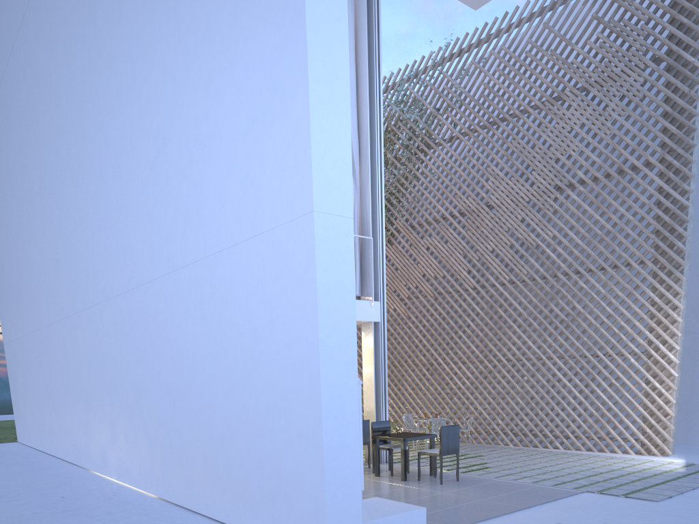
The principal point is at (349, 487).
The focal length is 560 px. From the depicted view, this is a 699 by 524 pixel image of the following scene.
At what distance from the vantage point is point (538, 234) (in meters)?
5.49

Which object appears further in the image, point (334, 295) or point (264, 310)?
point (264, 310)

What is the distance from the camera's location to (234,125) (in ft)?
7.98

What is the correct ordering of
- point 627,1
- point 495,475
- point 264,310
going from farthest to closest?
1. point 627,1
2. point 495,475
3. point 264,310

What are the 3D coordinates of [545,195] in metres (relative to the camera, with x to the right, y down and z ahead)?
(1.86, -2.78, 5.33)

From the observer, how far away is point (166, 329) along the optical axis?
10.9 ft

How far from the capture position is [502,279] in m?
5.77

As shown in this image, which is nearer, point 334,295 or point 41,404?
point 334,295

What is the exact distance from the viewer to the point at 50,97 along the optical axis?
14.7 feet

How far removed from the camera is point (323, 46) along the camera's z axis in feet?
6.66

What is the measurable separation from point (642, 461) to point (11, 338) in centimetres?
758

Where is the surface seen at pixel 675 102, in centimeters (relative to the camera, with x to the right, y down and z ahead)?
(265, -314, 457)

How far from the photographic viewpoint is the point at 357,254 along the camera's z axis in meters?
4.67

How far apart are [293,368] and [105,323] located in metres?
2.57

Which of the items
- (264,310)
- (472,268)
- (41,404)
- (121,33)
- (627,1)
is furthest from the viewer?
(41,404)

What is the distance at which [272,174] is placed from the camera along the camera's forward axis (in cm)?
226

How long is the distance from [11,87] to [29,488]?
13.5 ft

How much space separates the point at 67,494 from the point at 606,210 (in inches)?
200

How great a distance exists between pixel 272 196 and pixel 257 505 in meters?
1.37

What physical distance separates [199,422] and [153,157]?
1.50 meters

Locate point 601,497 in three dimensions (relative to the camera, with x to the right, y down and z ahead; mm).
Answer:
(1563, 58, 3481)

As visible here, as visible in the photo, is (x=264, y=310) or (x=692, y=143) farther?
(x=692, y=143)

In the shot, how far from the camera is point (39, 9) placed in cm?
438
